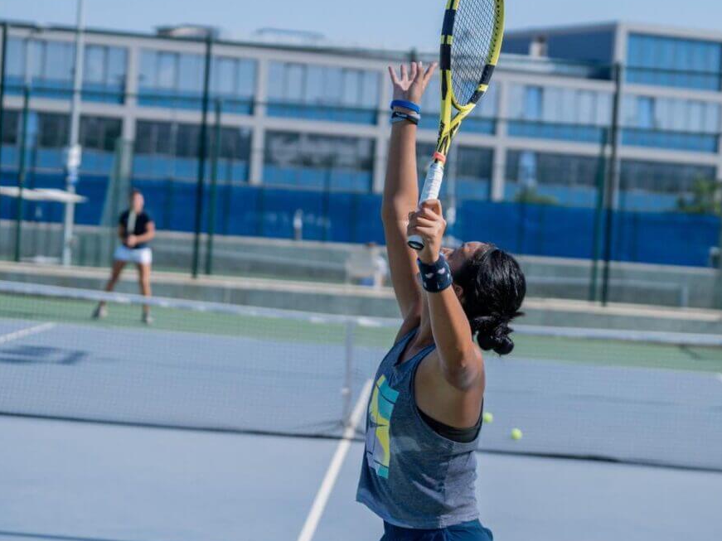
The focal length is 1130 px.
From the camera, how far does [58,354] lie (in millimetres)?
10401

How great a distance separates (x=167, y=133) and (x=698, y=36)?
34.5 metres

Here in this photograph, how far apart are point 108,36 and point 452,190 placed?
739 centimetres

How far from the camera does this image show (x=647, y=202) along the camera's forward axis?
2409 cm

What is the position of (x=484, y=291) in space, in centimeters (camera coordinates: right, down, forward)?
(29, 5, 269)

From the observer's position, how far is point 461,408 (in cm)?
262

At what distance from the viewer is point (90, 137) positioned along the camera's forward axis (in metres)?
27.8

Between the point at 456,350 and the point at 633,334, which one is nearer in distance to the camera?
the point at 456,350

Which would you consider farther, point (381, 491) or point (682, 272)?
point (682, 272)

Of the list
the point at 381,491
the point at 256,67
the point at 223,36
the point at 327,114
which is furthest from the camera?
the point at 223,36

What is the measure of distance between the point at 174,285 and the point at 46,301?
68.9 inches

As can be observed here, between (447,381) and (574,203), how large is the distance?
2163cm

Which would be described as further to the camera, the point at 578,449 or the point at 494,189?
the point at 494,189

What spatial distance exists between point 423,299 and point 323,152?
805 inches

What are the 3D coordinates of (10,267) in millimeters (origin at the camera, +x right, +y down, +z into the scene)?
(-4973, -48, 16129)

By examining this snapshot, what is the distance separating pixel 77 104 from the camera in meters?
23.5

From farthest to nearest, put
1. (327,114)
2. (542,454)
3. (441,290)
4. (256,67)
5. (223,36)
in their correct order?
(223,36) > (256,67) > (327,114) > (542,454) > (441,290)

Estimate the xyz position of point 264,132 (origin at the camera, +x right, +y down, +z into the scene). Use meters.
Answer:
(-2.18, -3.11, 25.61)

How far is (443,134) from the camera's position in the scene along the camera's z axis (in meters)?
3.09

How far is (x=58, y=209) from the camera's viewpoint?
1011 inches

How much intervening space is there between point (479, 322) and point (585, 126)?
1628cm

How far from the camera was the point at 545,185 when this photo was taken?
2327 centimetres

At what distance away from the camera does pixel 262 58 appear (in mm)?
34943
